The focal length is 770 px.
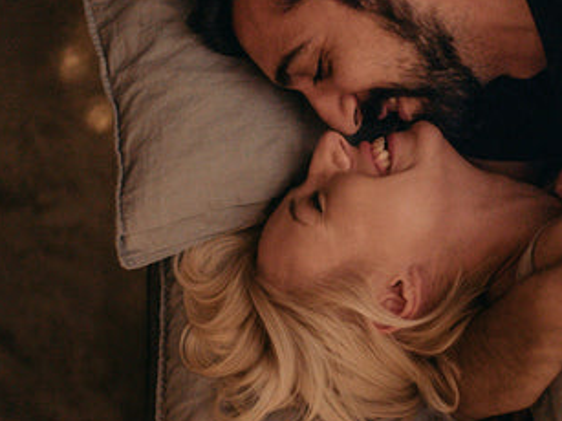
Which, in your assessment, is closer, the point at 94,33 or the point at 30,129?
the point at 94,33

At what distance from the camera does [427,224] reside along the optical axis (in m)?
1.14

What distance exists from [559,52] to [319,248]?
0.45 metres

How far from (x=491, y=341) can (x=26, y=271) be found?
1.20 m

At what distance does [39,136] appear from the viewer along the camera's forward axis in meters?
1.93

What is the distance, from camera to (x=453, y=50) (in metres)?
1.16

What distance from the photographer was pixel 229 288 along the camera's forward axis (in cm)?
126

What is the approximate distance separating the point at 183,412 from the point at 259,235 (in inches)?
12.3

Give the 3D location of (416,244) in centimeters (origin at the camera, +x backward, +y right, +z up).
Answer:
(-114, 20, -5)

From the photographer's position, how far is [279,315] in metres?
1.22

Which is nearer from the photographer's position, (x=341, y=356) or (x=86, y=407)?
(x=341, y=356)

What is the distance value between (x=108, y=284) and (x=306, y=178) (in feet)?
2.60

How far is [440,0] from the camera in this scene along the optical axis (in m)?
1.14

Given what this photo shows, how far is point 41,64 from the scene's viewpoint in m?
1.97

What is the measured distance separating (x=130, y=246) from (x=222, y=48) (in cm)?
36

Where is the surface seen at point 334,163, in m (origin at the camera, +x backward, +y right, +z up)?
(-1.18, 0.08, 0.07)

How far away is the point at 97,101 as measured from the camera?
76.4 inches

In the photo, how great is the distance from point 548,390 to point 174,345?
2.03 ft

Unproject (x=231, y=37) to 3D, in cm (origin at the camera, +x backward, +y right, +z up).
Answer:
(-128, -8, 29)

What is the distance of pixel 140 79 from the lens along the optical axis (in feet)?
4.22

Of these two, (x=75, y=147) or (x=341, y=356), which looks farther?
(x=75, y=147)
